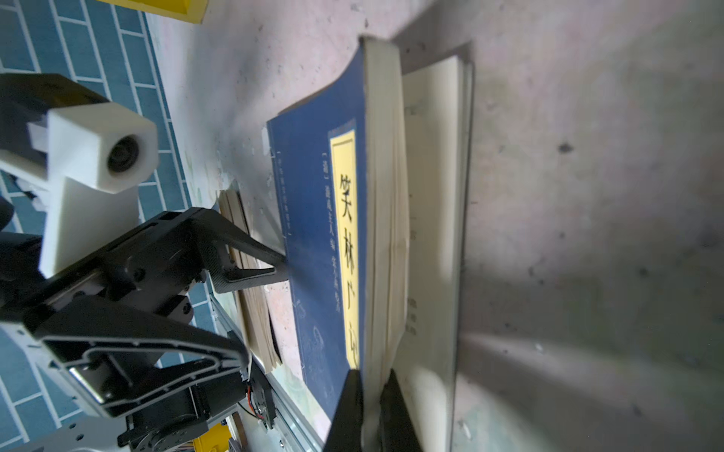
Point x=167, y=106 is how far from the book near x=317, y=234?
26.3 inches.
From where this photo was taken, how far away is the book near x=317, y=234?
4.9 inches.
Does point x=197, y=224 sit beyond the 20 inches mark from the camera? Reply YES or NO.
NO.
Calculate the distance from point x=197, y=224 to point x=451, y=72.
6.6 inches.
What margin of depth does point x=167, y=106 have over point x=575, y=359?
19.7 inches.
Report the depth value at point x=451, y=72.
2.9 inches.
